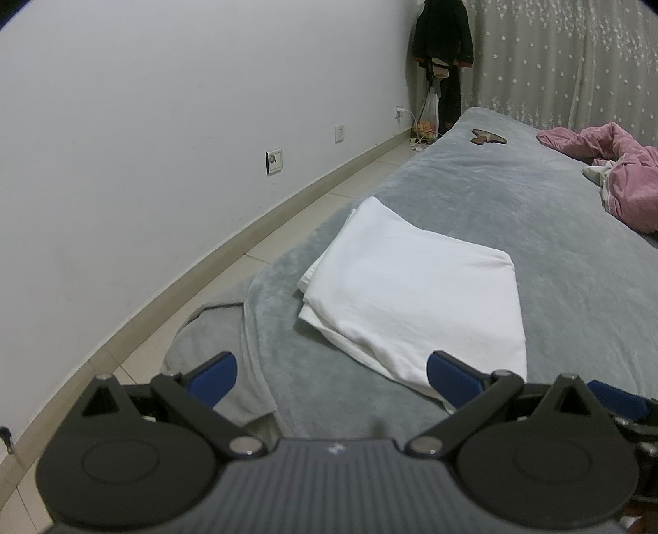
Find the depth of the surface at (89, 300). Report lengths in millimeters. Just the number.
631
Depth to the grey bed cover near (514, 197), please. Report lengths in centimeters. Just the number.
48.3
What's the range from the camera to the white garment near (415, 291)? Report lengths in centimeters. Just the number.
24.6
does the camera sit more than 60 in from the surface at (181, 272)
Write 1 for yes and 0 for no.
0
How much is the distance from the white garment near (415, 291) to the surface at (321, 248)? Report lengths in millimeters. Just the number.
112
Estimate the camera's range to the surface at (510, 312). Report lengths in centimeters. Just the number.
23.8
